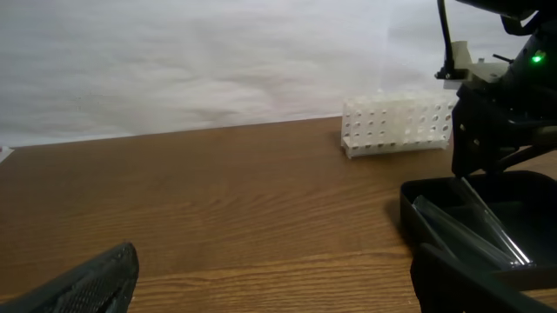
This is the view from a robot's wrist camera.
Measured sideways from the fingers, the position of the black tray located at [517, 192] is 29.7 cm to the right.
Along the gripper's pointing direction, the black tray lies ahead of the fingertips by 24.7 cm.
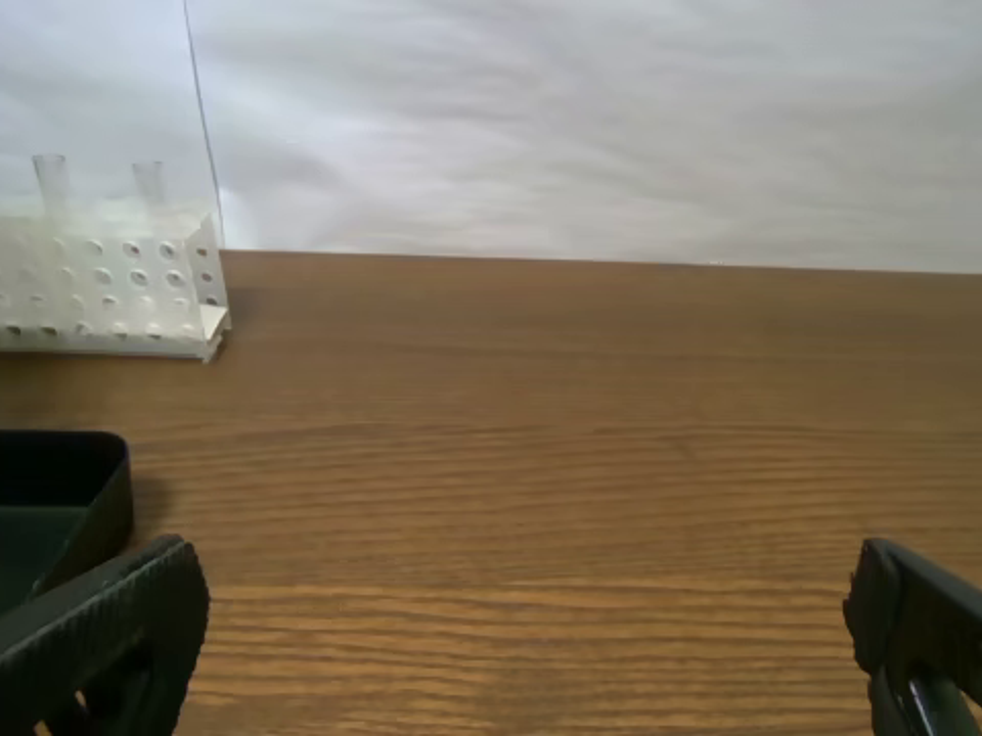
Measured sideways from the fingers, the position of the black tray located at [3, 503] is 26.1 cm to the left.
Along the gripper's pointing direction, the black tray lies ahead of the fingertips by 18.1 cm.
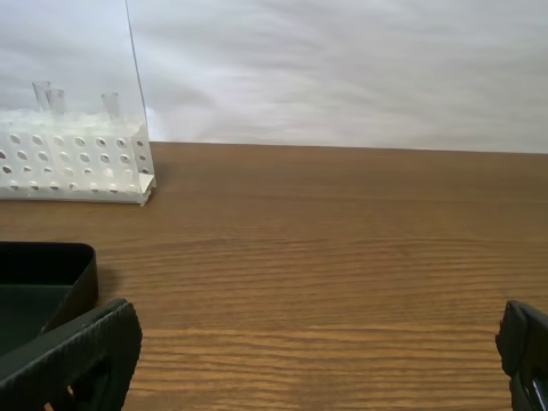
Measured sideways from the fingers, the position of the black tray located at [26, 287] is 26.3 cm to the left.
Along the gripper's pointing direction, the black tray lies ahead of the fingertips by 18.0 cm.
